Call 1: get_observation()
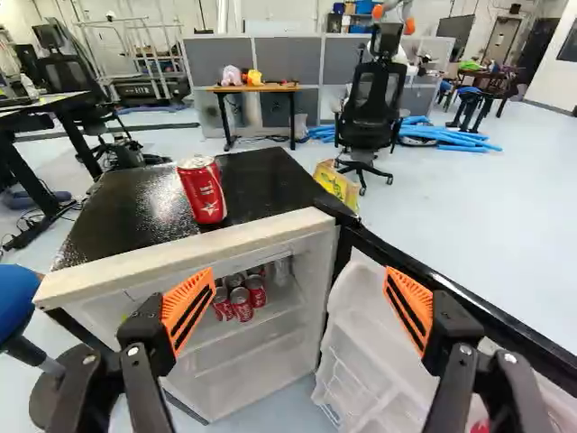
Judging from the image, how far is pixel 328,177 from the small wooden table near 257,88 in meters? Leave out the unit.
1.43
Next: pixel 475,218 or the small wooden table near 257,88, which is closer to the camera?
pixel 475,218
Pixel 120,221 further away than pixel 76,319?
Yes.
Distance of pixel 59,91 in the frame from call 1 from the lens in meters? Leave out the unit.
1.81
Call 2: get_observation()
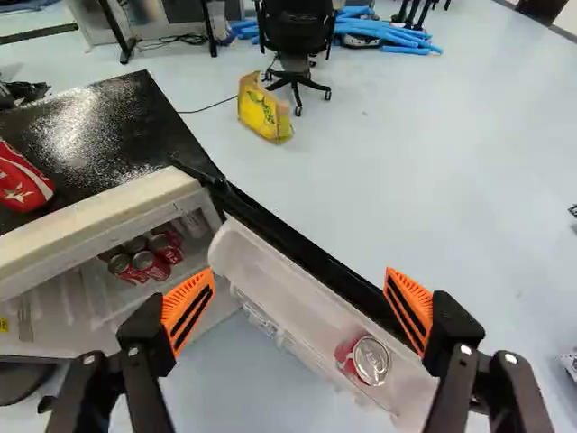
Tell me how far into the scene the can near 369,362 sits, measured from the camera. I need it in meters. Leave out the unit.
0.29
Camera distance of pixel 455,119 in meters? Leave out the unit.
1.91
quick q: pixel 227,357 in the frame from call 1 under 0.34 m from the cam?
No.
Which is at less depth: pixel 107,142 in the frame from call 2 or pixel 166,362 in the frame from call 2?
pixel 166,362 in the frame from call 2
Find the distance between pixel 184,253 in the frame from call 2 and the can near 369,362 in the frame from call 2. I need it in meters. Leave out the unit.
0.59
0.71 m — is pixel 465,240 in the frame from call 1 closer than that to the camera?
No.
